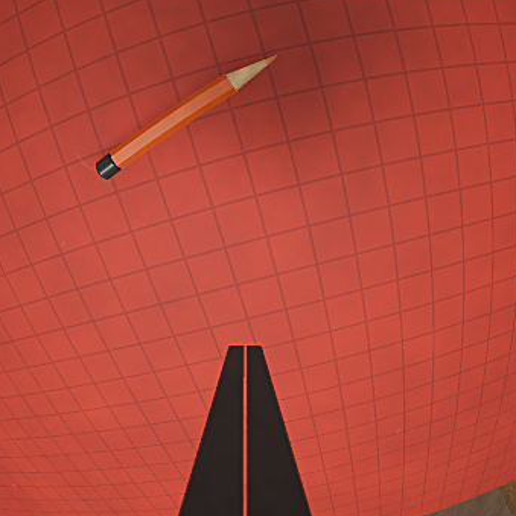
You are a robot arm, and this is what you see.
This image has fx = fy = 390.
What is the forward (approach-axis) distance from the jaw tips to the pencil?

approximately 4 in

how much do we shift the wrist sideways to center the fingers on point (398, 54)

3 in to the right

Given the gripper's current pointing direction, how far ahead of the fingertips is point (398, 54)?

approximately 4 in

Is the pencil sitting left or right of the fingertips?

left

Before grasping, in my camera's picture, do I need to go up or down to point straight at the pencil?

up

